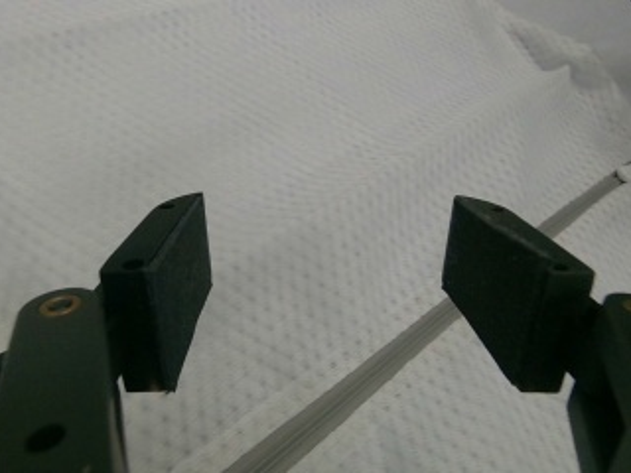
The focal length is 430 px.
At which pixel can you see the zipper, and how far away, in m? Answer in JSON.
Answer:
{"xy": [395, 355], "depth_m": 0.177}

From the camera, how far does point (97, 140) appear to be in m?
0.188

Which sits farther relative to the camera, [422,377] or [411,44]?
[411,44]

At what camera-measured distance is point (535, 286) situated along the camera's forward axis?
3.21 inches

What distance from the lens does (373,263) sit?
19.6 centimetres

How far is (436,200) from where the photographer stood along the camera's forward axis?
22.5 centimetres

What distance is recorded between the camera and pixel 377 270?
0.639 ft

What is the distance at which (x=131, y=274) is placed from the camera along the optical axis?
2.87 inches

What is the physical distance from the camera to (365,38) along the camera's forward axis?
27.8 centimetres

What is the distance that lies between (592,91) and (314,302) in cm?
27.9

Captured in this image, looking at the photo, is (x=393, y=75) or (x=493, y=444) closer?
(x=493, y=444)

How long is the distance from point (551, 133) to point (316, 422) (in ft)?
0.780

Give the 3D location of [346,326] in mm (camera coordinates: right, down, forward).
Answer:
(12, 37, 178)

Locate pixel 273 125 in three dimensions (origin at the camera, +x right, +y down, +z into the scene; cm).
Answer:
(-2.2, -5.8, 22.0)

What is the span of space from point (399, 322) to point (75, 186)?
148 millimetres

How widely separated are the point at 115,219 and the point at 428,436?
0.151m

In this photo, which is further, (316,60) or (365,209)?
(316,60)

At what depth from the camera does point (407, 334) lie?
0.602ft
